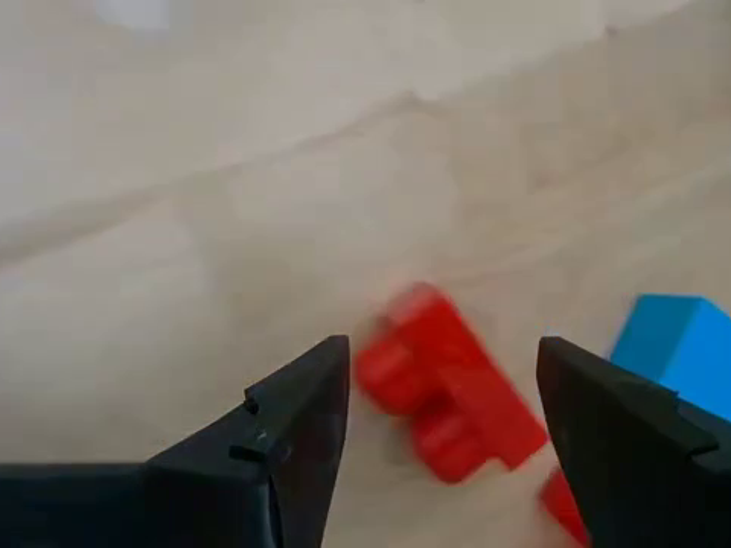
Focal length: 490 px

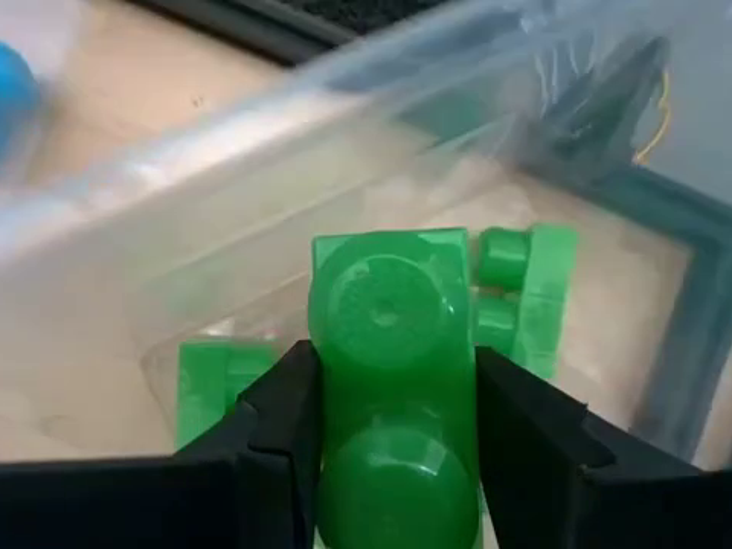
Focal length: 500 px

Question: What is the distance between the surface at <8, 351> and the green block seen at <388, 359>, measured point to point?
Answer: I'd say 8.9 in.

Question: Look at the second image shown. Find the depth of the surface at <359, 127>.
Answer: Its depth is about 9.6 in.

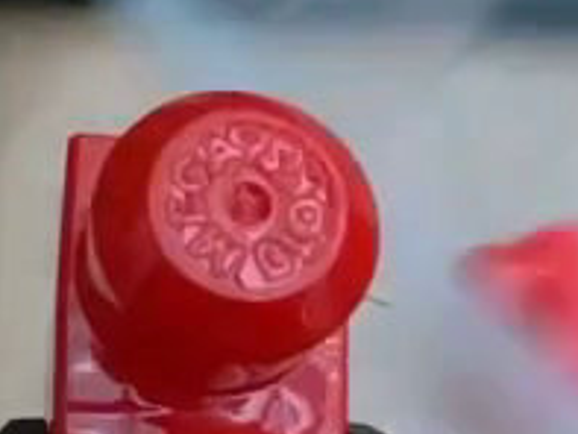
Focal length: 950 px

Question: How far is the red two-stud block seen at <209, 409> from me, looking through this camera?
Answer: Maybe 3.5 in.

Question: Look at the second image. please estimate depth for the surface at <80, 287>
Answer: Around 9.1 in.

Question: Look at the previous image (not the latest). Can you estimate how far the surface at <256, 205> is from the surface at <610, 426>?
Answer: Approximately 7.9 in.

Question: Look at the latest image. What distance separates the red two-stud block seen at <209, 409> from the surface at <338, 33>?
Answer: Roughly 12.9 in.

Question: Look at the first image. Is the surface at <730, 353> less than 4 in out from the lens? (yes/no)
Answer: no

